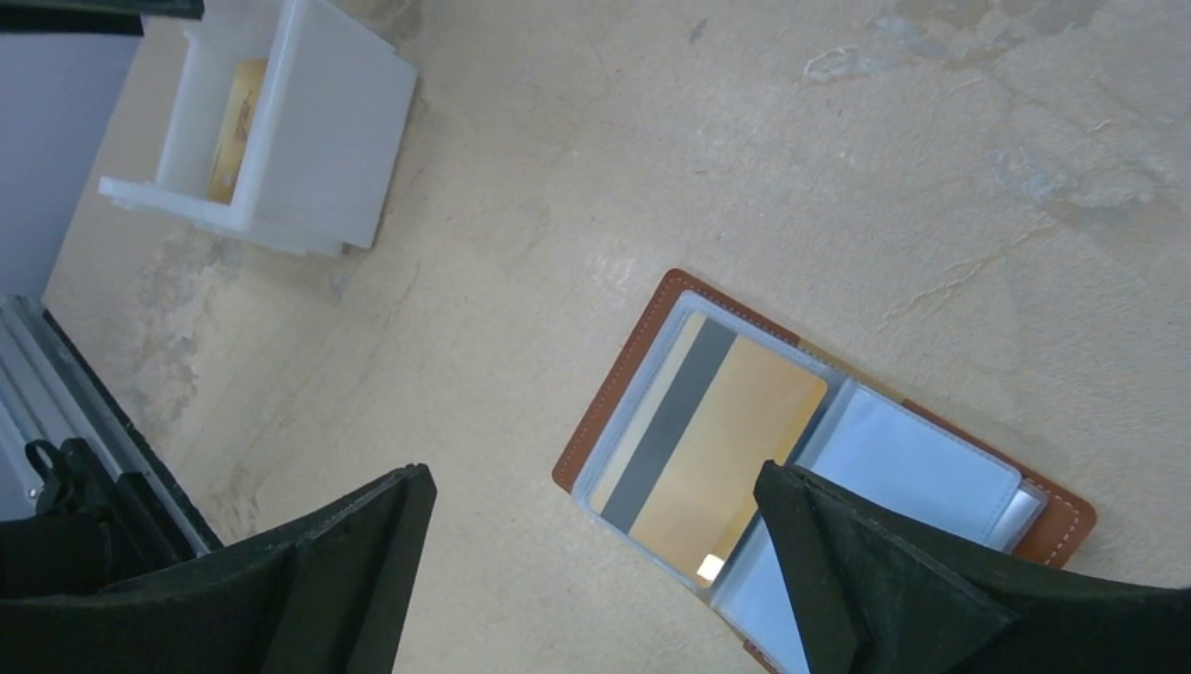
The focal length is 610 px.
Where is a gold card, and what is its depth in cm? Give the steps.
Pixel: (729, 400)
Edges: (646, 547), (762, 346)
Size in the image = √((762 − 646)² + (547 − 346)²) = 232 px
Actual size ≈ 8.5 cm
Distance from the camera = focal length × actual size ÷ size in the image = 610 × 8.5 ÷ 232 = 22.3 cm
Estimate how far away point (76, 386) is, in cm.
47.4
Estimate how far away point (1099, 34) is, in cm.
19.3
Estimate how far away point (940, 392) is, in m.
0.203
